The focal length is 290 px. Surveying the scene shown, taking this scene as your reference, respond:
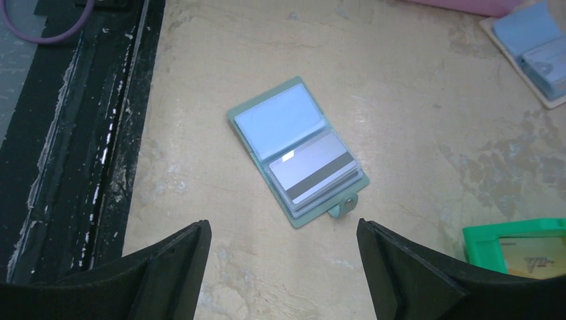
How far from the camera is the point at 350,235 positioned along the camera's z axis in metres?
0.320

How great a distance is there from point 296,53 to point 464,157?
0.833ft

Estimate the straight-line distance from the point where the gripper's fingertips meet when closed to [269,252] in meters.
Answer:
0.175

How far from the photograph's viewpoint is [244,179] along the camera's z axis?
1.092 ft

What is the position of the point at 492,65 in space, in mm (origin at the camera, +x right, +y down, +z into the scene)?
(289, -139, 405)

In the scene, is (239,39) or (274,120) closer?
(274,120)

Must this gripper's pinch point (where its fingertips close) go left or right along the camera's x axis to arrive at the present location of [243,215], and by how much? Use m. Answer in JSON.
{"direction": "left", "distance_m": 0.046}

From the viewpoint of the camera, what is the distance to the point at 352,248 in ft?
1.035

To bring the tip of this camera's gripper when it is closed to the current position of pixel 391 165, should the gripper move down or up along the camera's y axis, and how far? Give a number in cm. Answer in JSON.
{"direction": "up", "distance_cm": 3.3}

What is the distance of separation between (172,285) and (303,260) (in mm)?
226

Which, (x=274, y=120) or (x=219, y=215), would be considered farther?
(x=274, y=120)

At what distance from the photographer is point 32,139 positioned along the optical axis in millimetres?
324

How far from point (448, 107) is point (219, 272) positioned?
13.70 inches

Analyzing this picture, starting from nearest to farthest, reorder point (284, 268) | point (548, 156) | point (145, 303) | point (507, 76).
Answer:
point (145, 303), point (284, 268), point (548, 156), point (507, 76)

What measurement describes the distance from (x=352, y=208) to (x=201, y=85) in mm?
238

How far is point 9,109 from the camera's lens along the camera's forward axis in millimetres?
334

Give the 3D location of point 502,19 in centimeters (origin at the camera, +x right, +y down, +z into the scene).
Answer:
(31.3, -21.1, 41.7)

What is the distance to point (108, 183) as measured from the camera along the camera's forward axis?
32.3cm

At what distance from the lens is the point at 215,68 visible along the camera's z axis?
1.235ft

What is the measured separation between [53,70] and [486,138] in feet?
1.808

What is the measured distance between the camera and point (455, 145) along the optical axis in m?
0.362

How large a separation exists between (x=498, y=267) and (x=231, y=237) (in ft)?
0.872

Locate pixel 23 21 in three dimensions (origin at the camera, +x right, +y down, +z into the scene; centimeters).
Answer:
(-34.4, -18.4, 37.2)

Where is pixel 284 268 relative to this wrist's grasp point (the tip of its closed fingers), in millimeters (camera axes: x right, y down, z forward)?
(-1, 75, 159)

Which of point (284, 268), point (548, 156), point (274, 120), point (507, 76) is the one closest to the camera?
point (284, 268)

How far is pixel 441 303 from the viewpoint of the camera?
0.070m

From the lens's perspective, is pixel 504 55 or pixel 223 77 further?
pixel 504 55
